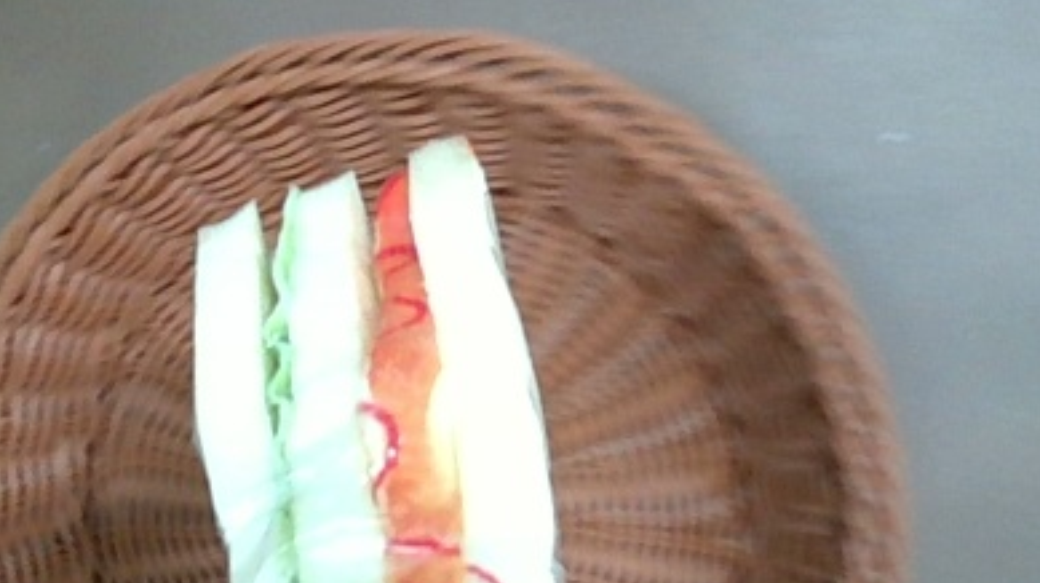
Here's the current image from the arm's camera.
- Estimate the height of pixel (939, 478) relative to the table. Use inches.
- Approx. 0.0 inches.
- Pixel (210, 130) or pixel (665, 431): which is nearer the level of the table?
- Pixel (665, 431).
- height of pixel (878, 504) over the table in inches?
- Approx. 2.3 inches.
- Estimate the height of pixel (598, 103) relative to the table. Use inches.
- Approx. 2.2 inches.
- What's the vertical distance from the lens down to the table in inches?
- Approx. 13.8 inches.
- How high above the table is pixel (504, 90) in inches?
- Approx. 2.3 inches.
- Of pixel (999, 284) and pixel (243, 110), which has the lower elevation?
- Pixel (999, 284).
